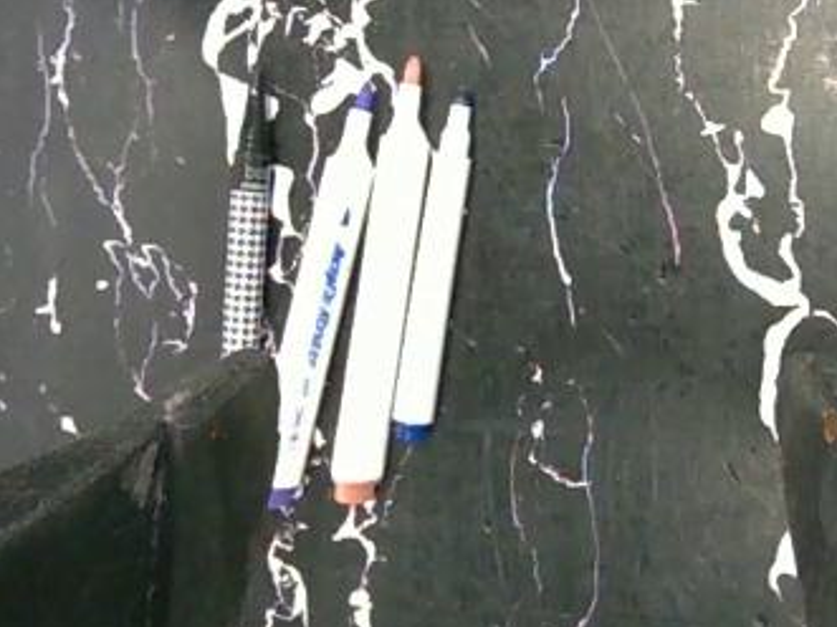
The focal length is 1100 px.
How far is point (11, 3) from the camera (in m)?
0.32
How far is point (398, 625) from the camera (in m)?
0.28
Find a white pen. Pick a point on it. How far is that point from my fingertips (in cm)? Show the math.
Where the fingertips would meet: at (522, 379), depth ≈ 14.9 cm
White pen: at (456, 147), depth ≈ 26.7 cm
Ahead = object depth - fingertip depth = 26.7 - 14.9 = 11.8 cm
Right of the fingertips ≈ -2.2 cm
Down from the fingertips ≈ -4.2 cm
Distance = √(ahead² + right² + down²) = √(11.8² + (-2.2)² + (-4.2)²) = 12.7 cm
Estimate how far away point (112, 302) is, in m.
0.31
